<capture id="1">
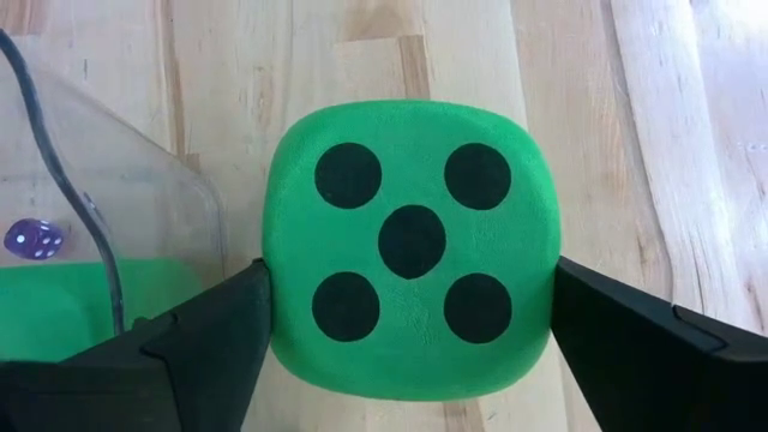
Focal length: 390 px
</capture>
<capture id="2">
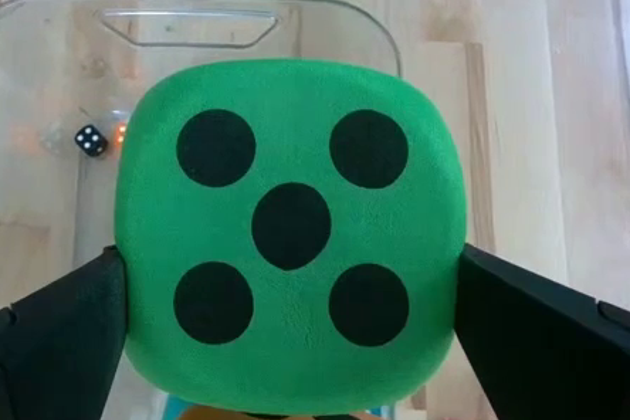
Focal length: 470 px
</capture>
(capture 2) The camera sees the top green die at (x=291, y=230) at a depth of 98 mm.
